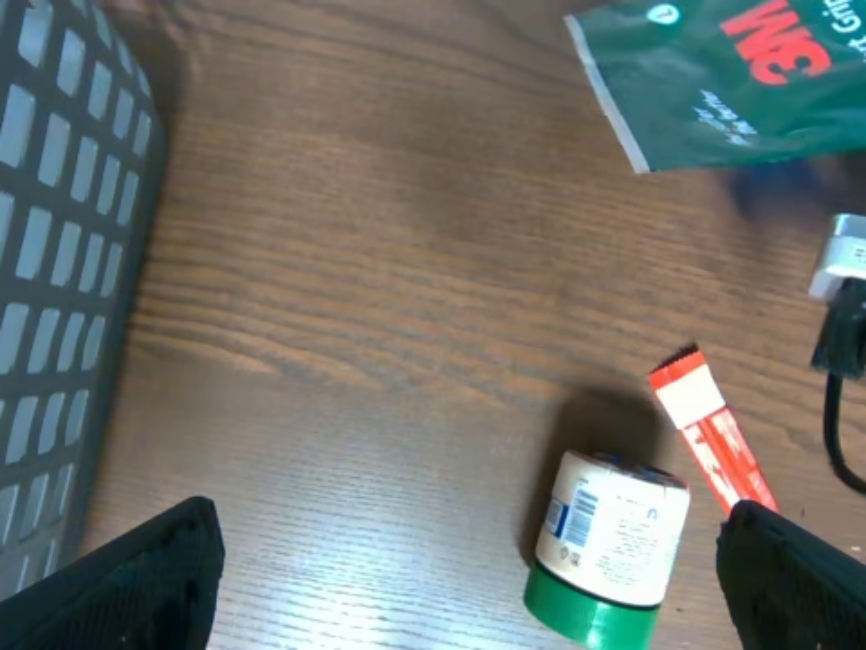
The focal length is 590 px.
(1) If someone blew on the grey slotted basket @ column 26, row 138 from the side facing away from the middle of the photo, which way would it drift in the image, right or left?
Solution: right
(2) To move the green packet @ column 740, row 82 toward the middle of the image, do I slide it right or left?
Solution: left
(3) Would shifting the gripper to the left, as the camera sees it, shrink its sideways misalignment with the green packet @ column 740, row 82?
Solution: no
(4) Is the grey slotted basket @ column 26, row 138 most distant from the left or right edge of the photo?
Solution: right
